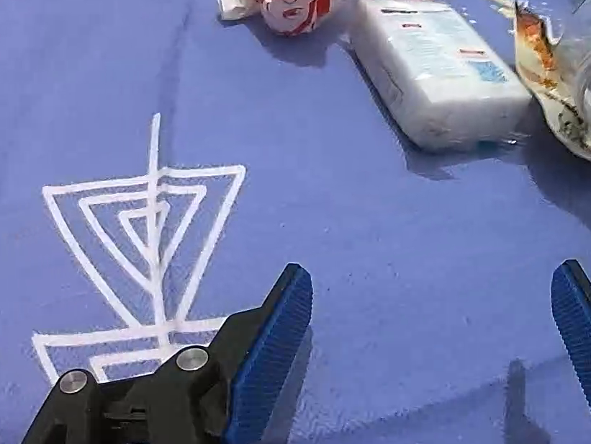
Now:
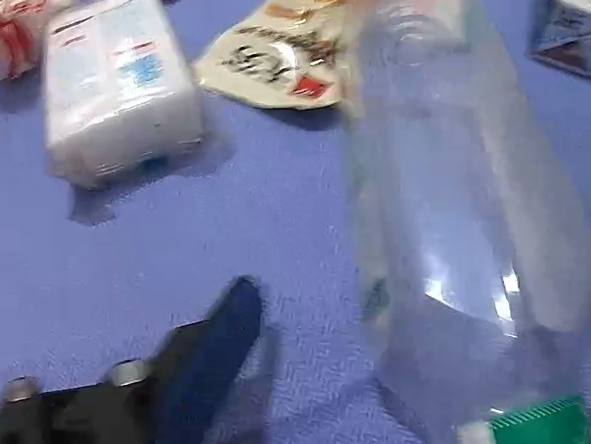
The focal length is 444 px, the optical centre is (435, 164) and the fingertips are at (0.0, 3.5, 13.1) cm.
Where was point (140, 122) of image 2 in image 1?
[495, 110]
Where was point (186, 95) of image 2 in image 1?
[526, 101]
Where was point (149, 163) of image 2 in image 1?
[482, 143]
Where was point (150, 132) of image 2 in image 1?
[497, 120]
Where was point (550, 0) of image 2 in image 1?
out of view
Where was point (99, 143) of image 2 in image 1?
[461, 115]
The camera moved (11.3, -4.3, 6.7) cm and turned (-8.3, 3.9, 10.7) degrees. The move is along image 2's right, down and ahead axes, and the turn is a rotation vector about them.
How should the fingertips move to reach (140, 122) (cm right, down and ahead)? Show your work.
In image 1: (495, 110)
Lens distortion: too large to triangulate
Estimated depth ≈ 13.5 cm
Right of the camera ≈ -10.7 cm
Down from the camera ≈ -1.5 cm
Offset = (right, down, depth) - fingertips = (-10.7, -1.5, 13.5) - (0.0, 3.5, 13.1) = (-10.7, -5.0, 0.4) cm
Is that point where the fingertips would close? no
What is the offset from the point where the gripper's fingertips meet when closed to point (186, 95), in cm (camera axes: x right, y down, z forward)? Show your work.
In image 1: (526, 101)
Lens distortion: too large to triangulate
Estimated depth ≈ 14.4 cm
Right of the camera ≈ -9.2 cm
Down from the camera ≈ -2.6 cm
Offset = (right, down, depth) - fingertips = (-9.2, -2.6, 14.4) - (0.0, 3.5, 13.1) = (-9.2, -6.1, 1.3) cm
Is that point where the fingertips would close? no
